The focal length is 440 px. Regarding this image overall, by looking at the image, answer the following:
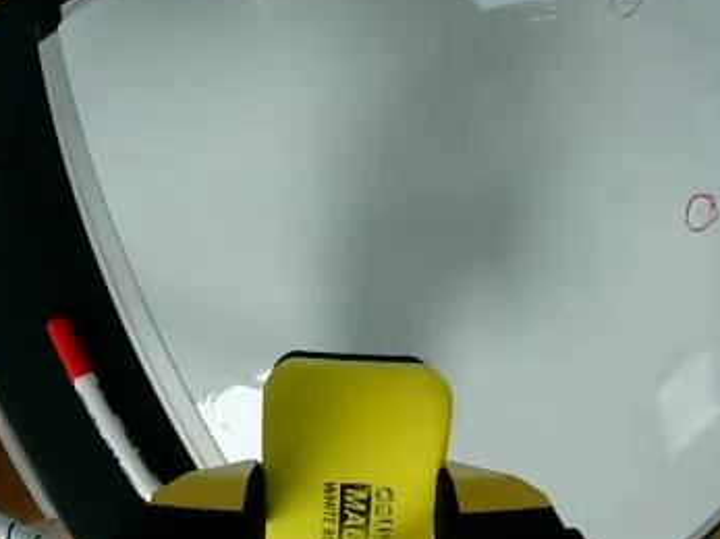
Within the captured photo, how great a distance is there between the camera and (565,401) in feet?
0.746

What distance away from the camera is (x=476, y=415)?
22.5cm

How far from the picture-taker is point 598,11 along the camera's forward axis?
0.763 feet

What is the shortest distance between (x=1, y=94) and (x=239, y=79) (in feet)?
0.615

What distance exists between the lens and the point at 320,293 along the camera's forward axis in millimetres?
221

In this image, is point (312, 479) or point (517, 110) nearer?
point (312, 479)

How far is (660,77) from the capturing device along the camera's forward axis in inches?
9.22

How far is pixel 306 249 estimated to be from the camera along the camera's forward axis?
0.221 metres

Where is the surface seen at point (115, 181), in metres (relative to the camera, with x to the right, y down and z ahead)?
(-0.138, -0.051, 0.216)

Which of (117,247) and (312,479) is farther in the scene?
(117,247)

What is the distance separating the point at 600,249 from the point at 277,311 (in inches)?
7.36

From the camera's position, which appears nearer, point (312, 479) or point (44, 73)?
point (312, 479)

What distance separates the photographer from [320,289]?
0.221m

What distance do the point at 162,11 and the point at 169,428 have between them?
0.252m

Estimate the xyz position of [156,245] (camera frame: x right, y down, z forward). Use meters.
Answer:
(-0.109, -0.013, 0.217)

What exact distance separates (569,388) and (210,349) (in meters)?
0.203

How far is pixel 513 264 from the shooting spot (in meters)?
0.226

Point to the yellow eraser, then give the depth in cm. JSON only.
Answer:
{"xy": [351, 511], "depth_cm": 9.6}
